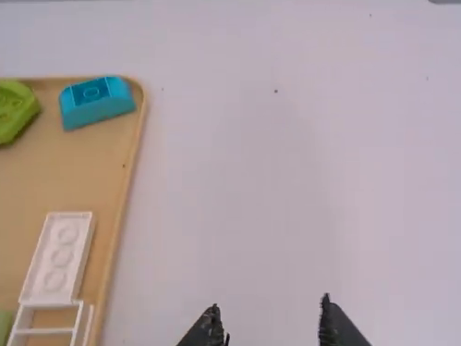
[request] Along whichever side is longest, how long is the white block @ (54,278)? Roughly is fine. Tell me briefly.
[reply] Looks like 6 centimeters.
